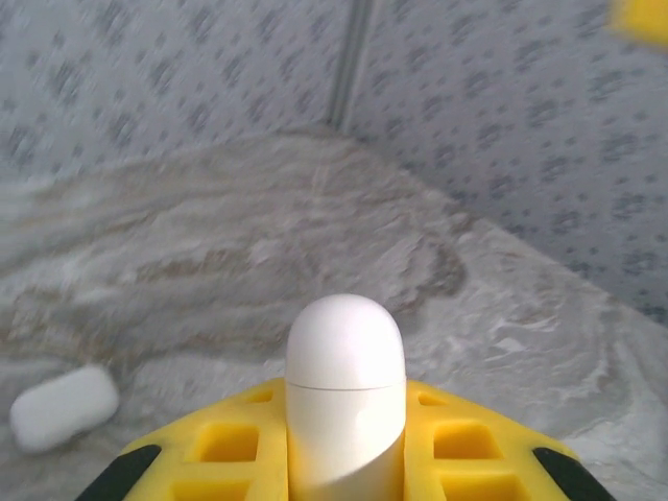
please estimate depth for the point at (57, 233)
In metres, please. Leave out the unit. 0.416
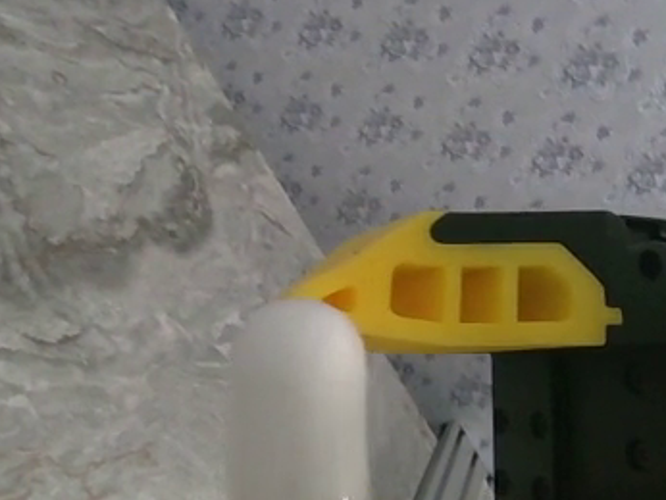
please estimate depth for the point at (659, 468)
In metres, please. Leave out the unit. 0.146
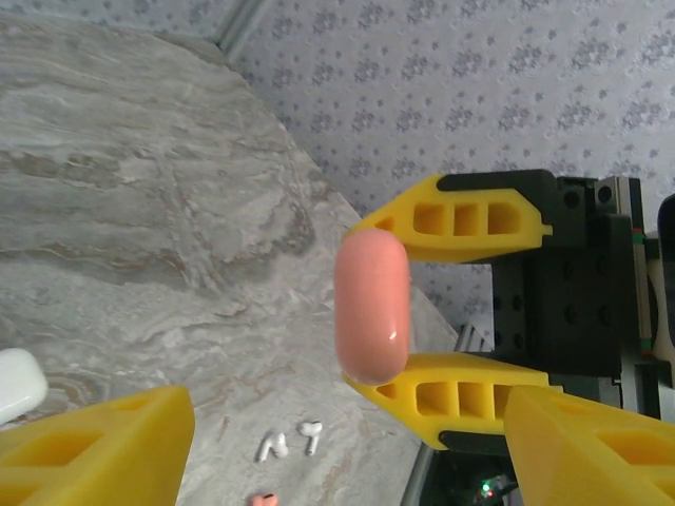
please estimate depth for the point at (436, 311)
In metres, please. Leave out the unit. 0.750
